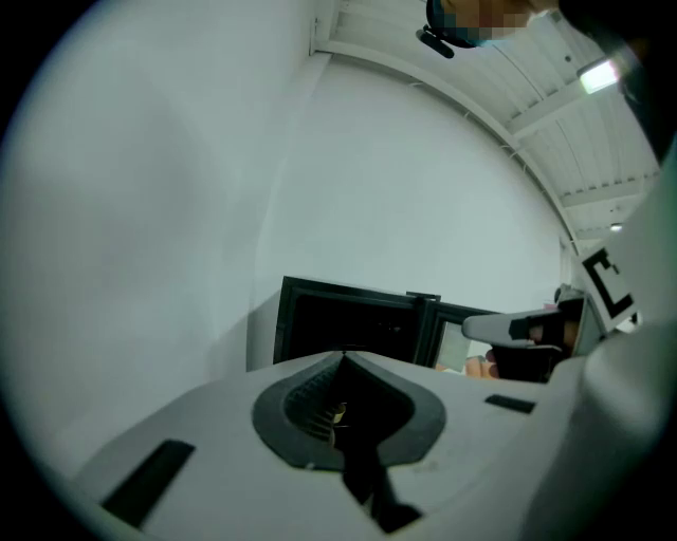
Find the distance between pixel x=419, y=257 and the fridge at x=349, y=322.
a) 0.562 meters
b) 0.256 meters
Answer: a
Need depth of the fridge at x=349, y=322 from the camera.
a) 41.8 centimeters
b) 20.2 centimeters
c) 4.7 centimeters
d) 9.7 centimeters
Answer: a
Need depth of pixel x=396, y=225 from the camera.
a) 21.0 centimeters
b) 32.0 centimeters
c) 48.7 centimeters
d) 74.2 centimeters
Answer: d
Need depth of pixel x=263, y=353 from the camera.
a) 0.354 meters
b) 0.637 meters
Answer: b
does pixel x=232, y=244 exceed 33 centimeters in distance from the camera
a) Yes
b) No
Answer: a
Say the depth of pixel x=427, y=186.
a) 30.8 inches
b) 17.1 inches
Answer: a
